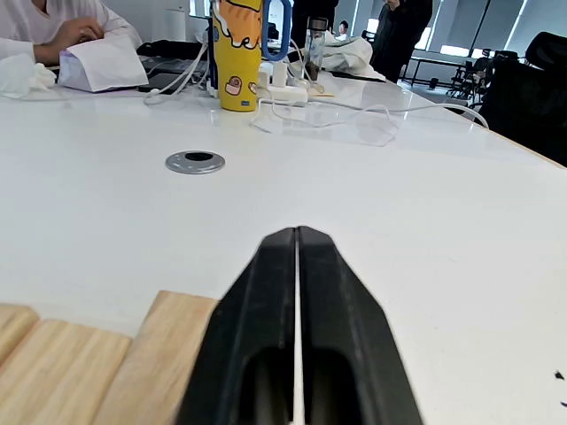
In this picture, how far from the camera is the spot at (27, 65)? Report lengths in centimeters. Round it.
44 cm.
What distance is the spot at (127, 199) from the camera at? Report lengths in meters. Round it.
0.21 m.
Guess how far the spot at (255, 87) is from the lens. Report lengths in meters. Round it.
0.50 m.
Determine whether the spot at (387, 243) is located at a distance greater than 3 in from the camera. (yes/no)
Yes.
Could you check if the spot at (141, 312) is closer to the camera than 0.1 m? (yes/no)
No.
